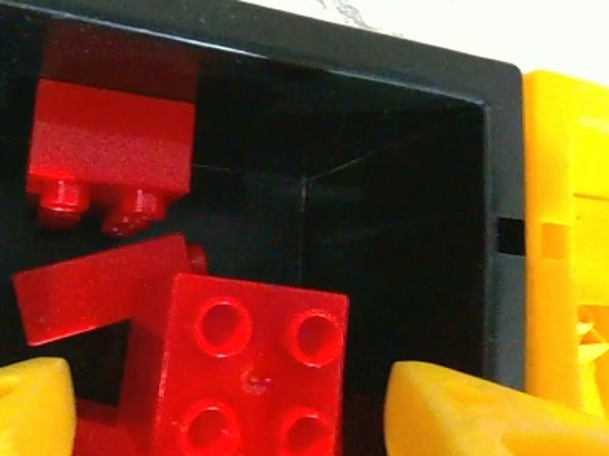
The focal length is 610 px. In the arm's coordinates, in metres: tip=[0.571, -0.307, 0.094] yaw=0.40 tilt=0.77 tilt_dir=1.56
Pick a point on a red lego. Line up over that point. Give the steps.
Red lego: at (248, 371)
Going straight down, the gripper lands at: (228, 392)
Gap right in the image ~ 0.003 m
Gap up in the image ~ 0.003 m
Image right, in the arm's axes = (cos(yaw), sin(yaw)) = (cos(0.40), sin(0.40)) = (0.921, 0.389)
Image up, in the arm's axes = (-sin(yaw), cos(yaw)) = (-0.389, 0.921)
Move = gap right * image right + gap up * image up = 0.003 * (0.921, 0.389) + 0.003 * (-0.389, 0.921) = (0.002, 0.004) m
New position = tip + move = (0.571, -0.307) + (0.002, 0.004) = (0.573, -0.303) m
Distance to move = sqrt(0.002**2 + 0.004**2) = 0.004 m
Lined up to begin with (within 0.02 m)? 0.004 < 0.02, so yes
